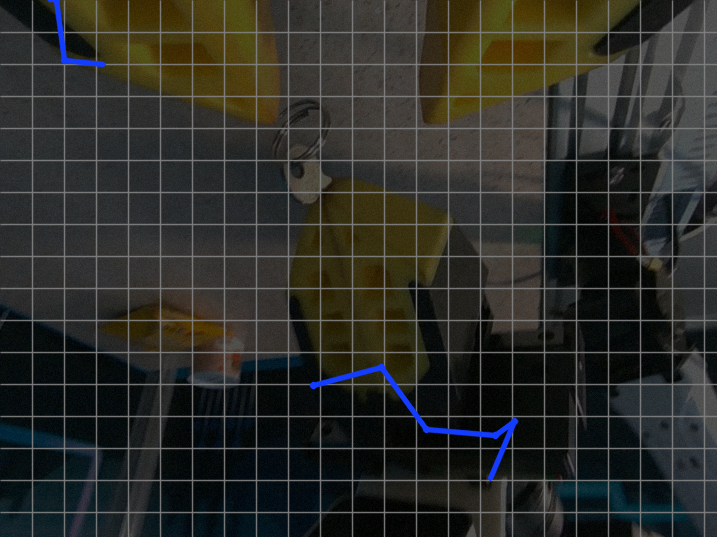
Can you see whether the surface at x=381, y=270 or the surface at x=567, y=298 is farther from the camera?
The surface at x=567, y=298
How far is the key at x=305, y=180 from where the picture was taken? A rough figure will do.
About 12cm
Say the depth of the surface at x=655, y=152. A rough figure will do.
About 35cm
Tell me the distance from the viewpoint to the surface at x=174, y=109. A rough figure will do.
About 32cm
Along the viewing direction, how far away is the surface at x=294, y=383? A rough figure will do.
About 81cm
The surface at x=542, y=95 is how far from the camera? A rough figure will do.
About 31cm
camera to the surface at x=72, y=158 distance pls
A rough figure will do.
About 36cm
